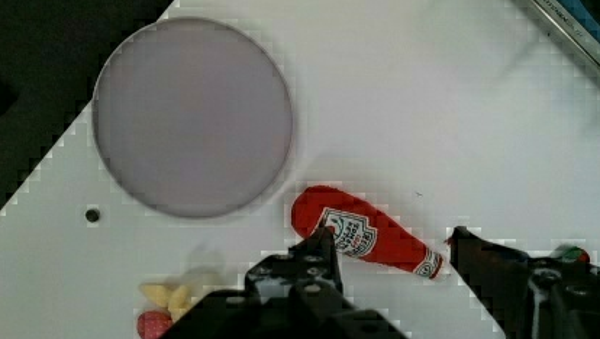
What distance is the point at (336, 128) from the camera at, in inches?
~22.1 inches
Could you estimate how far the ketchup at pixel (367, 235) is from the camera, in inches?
~20.8 inches
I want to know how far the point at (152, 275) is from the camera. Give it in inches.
~22.2 inches
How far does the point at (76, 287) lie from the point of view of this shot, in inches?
~22.0 inches
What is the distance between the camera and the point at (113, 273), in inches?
~22.0 inches
